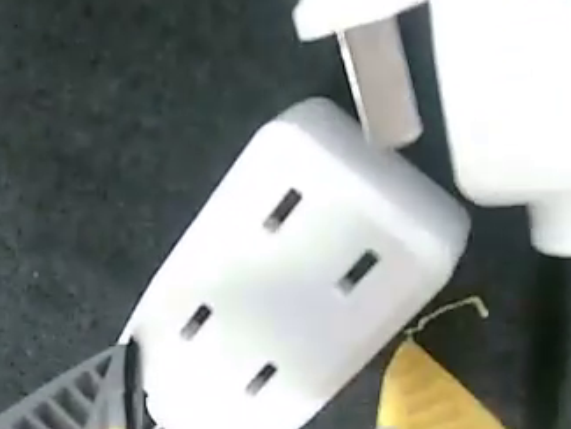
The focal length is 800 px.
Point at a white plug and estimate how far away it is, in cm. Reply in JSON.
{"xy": [324, 239], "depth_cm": 10.6}
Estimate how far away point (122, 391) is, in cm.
11.7
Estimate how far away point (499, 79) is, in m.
0.085
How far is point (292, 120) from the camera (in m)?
0.104
